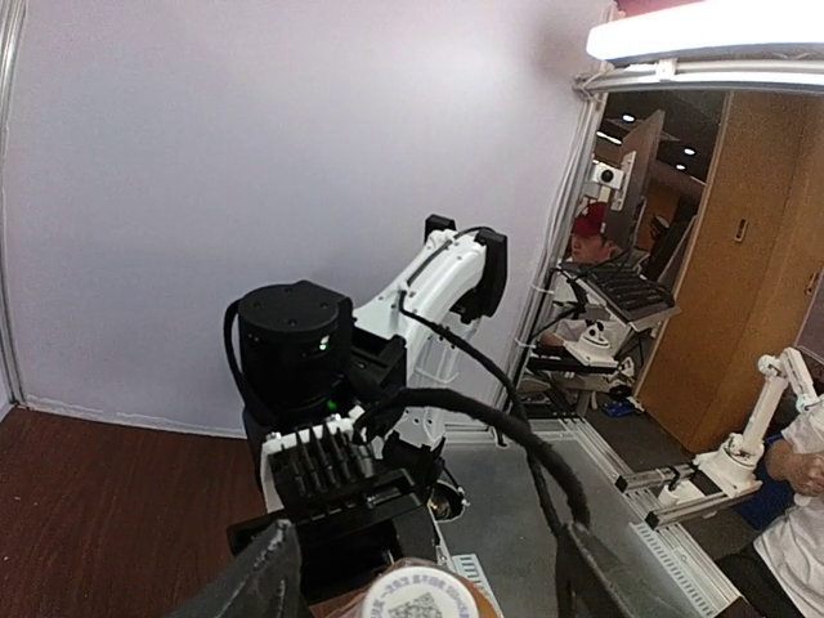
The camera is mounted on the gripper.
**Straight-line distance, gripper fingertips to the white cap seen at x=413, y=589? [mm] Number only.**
11

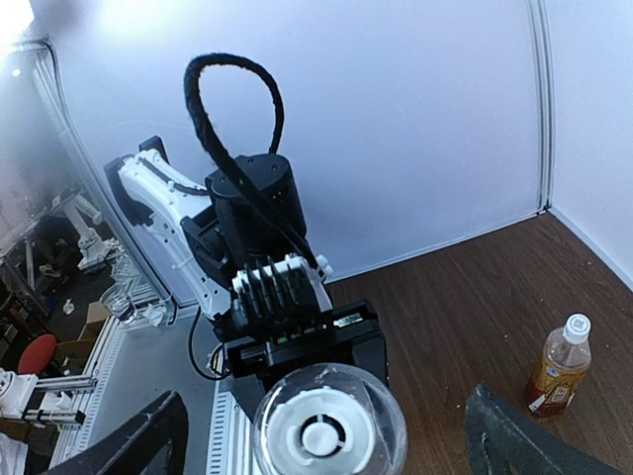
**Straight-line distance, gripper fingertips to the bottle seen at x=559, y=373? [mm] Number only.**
363

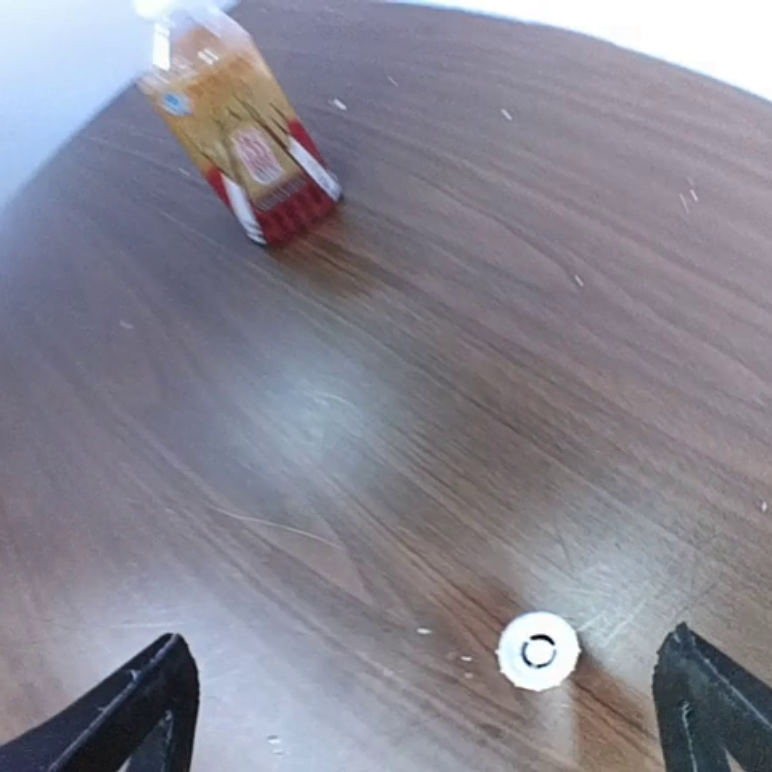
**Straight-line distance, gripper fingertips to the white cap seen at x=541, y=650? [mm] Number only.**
133

